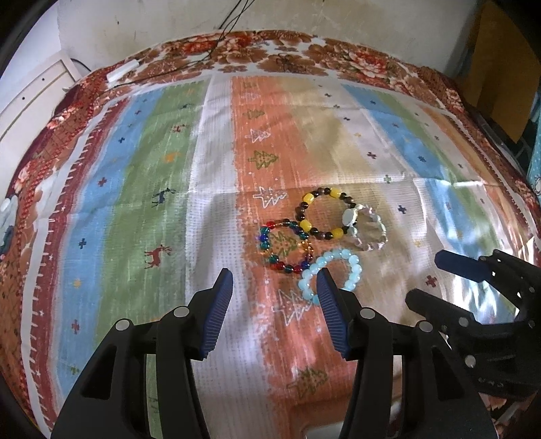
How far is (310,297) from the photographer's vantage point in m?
0.204

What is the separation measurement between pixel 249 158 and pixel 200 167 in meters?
0.074

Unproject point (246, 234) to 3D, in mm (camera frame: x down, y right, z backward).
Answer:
(13, -32, -236)

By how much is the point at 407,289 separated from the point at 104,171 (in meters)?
0.502

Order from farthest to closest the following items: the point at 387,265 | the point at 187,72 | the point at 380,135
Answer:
the point at 187,72, the point at 380,135, the point at 387,265

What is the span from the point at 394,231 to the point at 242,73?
1.816ft

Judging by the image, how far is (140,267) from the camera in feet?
0.650

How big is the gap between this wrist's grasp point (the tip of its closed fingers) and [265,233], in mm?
110

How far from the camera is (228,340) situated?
0.561 ft

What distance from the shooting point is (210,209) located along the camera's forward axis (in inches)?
9.76

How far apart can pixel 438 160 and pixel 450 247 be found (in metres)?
0.242

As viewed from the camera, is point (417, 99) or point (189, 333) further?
point (417, 99)

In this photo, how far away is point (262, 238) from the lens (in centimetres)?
23.4

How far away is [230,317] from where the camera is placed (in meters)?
0.184

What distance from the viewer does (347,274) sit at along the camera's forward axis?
21.9 centimetres

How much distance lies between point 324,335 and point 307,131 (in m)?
0.321

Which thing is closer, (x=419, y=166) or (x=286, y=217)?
(x=286, y=217)

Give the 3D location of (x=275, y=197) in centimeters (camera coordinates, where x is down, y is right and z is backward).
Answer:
(-3.3, 0.2, -26.7)

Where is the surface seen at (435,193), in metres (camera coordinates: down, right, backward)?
(-0.055, 0.298, -0.297)

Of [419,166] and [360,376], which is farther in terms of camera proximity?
[419,166]

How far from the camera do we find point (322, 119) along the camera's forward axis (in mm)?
373

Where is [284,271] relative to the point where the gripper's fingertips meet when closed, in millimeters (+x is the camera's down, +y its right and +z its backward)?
(17, 11, -86)

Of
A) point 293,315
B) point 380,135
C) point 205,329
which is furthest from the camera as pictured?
point 380,135

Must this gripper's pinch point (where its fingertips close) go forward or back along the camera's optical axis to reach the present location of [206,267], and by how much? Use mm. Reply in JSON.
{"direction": "forward", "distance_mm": 79}

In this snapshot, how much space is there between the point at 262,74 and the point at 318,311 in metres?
0.596

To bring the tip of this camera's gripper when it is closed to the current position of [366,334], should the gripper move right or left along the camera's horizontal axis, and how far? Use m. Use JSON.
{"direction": "right", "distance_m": 0.035}

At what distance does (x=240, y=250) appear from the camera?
22.4cm
